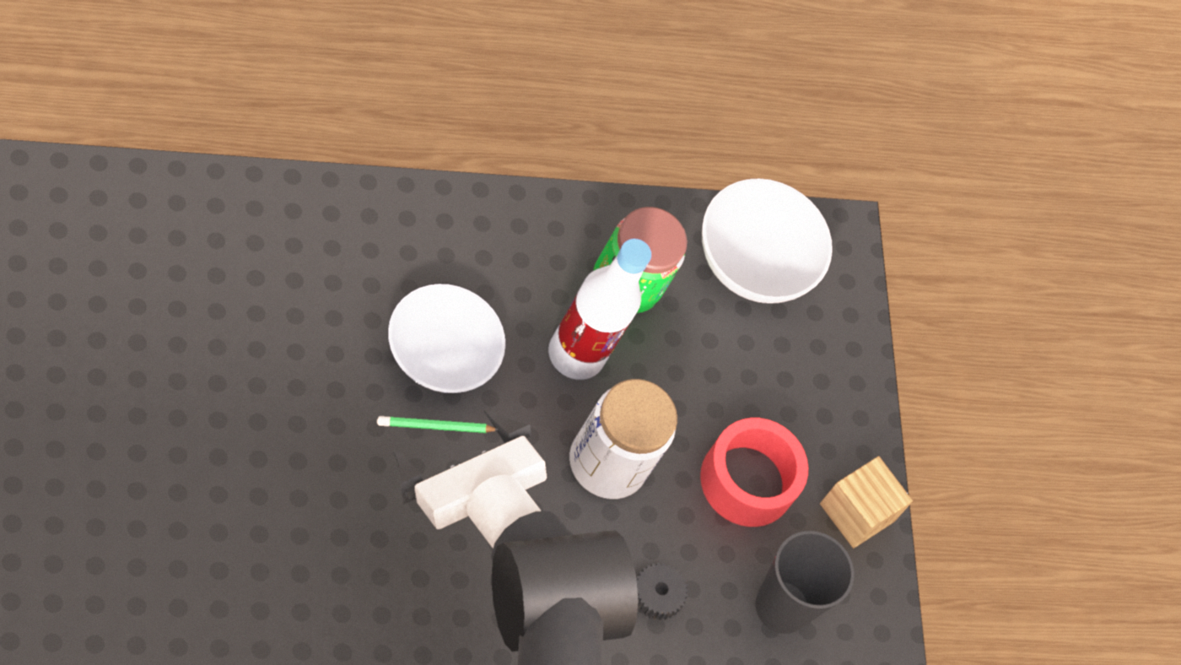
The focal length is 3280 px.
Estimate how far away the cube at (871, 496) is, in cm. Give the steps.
Actual size ≈ 7.7 cm
Edges: (835, 524), (895, 479)
Size in the image = √((895 - 835)² + (524 - 479)²) = 75 px
Depth = focal length × actual size / size in the image = 3280 × 7.7 / 75 = 336.7 cm
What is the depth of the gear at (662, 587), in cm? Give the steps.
Actual size ≈ 5.4 cm
Edges: (661, 565), (664, 618)
Size in the image = √((664 - 661)² + (618 - 565)²) = 53 px
Depth = focal length × actual size / size in the image = 3280 × 5.4 / 53 = 334.2 cm
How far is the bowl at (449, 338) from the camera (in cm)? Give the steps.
Actual size ≈ 11.7 cm
Edges: (389, 338), (504, 338)
Size in the image = 504 - 389 = 115 px
Depth = focal length × actual size / size in the image = 3280 × 11.7 / 115 = 333.7 cm
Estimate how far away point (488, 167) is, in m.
4.168
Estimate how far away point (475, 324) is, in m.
3.334
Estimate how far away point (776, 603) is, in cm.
322.7
